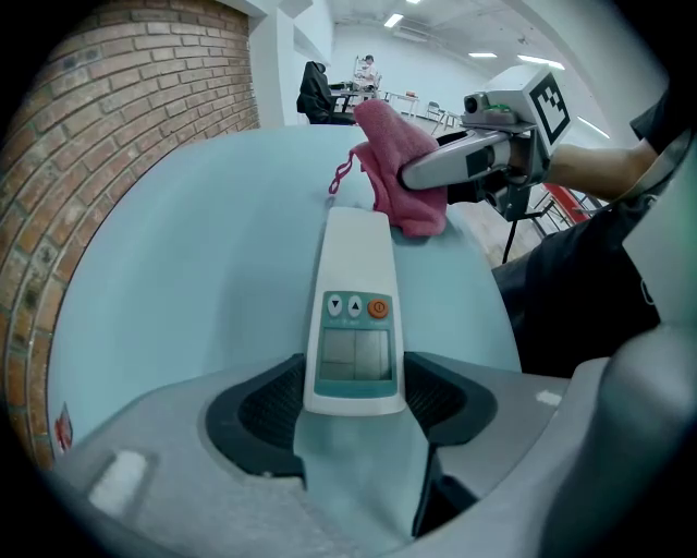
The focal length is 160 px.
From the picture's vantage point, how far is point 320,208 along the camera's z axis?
6.79 inches

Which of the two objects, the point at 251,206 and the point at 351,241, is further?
the point at 251,206

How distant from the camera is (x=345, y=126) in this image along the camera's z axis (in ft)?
1.140

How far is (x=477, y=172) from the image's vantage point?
10.4 cm

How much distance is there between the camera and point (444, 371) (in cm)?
6.2

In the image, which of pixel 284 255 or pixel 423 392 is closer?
pixel 423 392

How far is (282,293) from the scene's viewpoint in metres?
0.121

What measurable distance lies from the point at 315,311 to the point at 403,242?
4.29 inches

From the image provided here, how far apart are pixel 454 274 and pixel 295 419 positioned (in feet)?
0.567

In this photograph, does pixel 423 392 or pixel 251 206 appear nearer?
pixel 423 392

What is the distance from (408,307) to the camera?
0.410 feet

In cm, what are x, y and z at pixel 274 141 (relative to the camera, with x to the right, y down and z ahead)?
(-16.6, -28.6, 27.8)

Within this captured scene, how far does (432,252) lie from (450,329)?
78 millimetres

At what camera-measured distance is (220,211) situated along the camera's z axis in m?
0.160

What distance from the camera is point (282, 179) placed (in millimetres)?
198

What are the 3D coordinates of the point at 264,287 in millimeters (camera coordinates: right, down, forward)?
(-70, 10, 122)

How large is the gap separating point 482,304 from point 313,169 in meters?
0.273

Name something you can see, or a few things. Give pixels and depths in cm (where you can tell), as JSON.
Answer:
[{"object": "blue table", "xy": [185, 283]}, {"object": "white remote control", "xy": [356, 294], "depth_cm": 10.7}]
